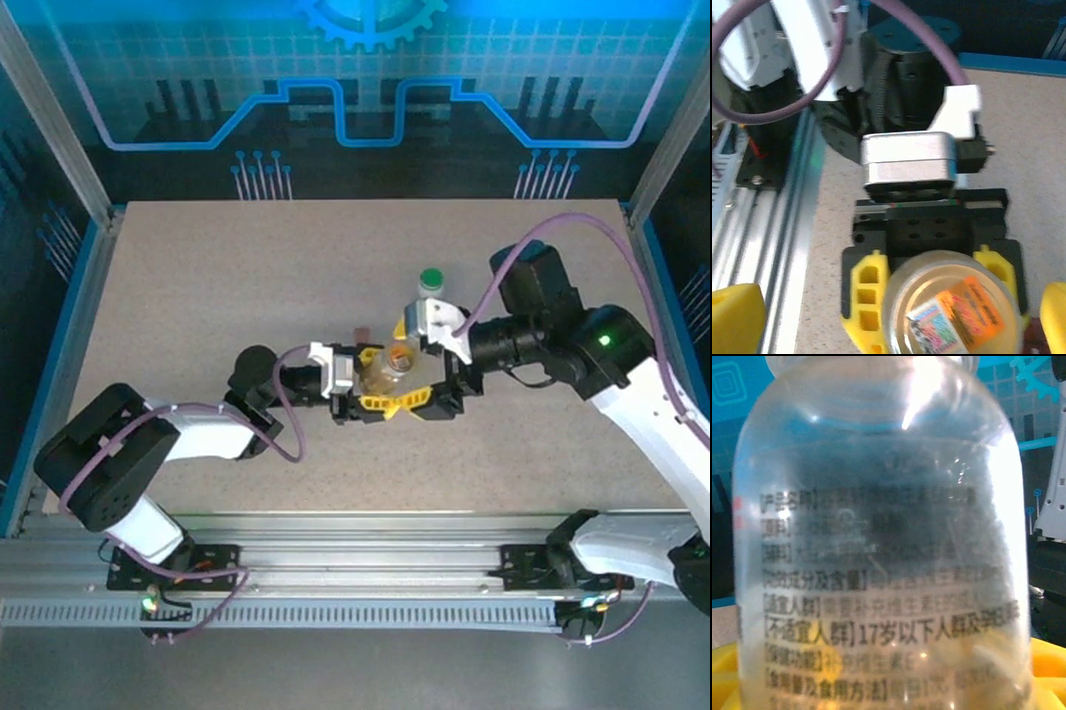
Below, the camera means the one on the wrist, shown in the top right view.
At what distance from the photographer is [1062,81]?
0.709 metres

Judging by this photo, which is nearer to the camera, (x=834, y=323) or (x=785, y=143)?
(x=834, y=323)

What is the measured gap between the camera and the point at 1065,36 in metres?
0.720

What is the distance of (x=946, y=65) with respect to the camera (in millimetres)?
173

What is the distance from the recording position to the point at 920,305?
0.343 ft

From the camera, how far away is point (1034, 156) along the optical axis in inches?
22.50

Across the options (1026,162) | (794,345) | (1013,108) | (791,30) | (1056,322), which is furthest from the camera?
(1013,108)

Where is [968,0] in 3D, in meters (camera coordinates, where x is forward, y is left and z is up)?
(0.659, -0.162, 0.361)

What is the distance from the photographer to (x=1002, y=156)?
567mm

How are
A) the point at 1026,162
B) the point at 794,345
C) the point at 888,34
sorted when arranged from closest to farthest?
the point at 888,34, the point at 794,345, the point at 1026,162

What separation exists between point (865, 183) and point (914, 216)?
6.1cm

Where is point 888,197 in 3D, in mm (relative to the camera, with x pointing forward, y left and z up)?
(162, 1, -11)

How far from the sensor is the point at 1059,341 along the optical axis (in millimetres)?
82

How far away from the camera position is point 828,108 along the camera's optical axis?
11.32 inches

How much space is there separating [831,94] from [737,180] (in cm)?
28.3

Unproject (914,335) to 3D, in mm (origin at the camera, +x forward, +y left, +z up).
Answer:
(102, -8, -50)

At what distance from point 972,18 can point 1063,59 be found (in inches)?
10.31

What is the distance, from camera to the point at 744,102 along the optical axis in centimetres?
41.9

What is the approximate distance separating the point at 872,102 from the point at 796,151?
0.322 meters

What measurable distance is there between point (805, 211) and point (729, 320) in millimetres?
407

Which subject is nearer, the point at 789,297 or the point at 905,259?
the point at 905,259

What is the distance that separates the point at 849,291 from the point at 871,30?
17.0cm
